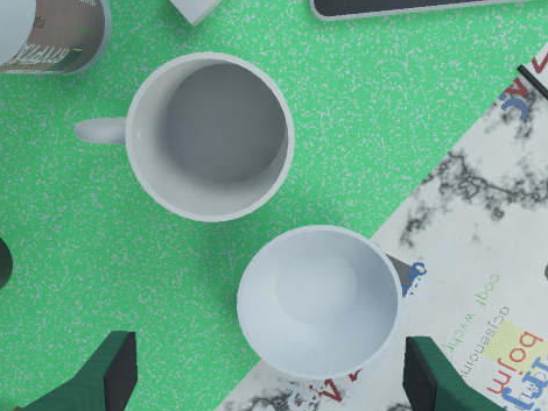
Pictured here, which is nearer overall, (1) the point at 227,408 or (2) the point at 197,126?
(2) the point at 197,126

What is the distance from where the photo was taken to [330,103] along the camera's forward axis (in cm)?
34.4

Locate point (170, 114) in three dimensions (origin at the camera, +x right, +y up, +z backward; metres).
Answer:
(-0.065, 0.057, -0.342)

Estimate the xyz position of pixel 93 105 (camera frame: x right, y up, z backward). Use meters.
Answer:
(-0.114, 0.064, -0.345)

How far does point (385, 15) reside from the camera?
0.332 meters

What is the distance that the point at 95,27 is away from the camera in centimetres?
30.3

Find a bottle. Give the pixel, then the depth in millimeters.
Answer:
[37,30], 236 millimeters

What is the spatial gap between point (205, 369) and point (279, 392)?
5.6 cm

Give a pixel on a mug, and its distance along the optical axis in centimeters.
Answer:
(204, 136), 34.5 centimeters

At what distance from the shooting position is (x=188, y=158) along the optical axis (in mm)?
348

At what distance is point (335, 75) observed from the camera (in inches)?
13.39

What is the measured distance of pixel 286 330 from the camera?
36.9 cm

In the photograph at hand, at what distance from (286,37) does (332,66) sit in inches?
1.33

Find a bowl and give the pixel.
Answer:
(320,302)

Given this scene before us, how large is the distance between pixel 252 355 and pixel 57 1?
25.5cm

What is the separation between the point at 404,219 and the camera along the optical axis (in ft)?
1.186

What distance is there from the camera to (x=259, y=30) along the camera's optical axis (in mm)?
334

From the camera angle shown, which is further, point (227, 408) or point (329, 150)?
point (227, 408)

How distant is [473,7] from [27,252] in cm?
32.7
